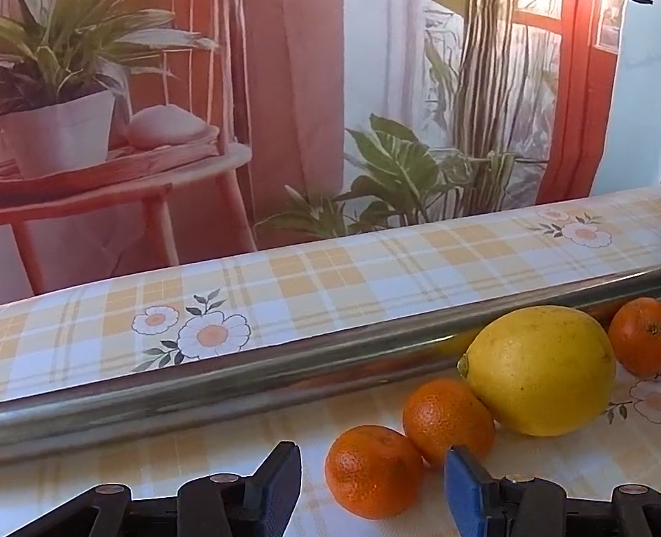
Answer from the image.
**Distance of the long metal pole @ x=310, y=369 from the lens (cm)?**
21.3 centimeters from the camera.

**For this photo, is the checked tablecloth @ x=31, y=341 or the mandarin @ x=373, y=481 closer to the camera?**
The mandarin is nearer.

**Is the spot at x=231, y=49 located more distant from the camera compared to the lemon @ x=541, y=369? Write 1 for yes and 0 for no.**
1

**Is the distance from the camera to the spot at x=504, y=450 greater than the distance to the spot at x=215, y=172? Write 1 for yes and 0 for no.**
0

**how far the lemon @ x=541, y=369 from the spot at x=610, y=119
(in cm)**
That's roughly 63.3 centimeters.

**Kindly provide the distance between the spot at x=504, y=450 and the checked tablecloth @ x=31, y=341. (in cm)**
About 26.1 centimeters, straight-line.

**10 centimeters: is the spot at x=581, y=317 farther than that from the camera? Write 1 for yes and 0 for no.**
1

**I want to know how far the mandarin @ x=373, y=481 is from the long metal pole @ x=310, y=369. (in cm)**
About 6.1 centimeters, straight-line.

